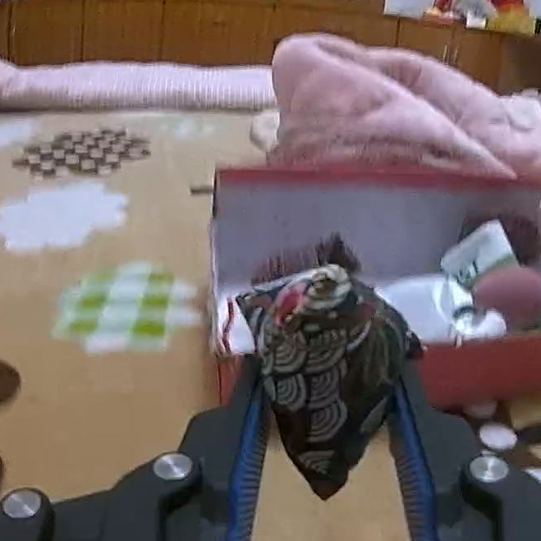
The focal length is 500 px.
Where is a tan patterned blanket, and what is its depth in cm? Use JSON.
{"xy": [41, 250], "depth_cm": 40.6}
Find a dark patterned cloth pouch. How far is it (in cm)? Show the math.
Location: (333, 347)
Edge pixels: (304, 272), (368, 440)
Apparent size = √((368 − 304)² + (440 − 272)²) = 180 px
Real size ≈ 3.9 cm
Depth = focal length × real size ÷ apparent size = 500 × 3.9 ÷ 180 = 10.8 cm
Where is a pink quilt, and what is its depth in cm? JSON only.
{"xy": [351, 103], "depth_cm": 55.8}
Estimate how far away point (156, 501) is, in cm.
6.7
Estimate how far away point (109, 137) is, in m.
0.774
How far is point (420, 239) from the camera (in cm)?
40.6
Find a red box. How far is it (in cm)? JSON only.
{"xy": [401, 221], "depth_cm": 39.4}
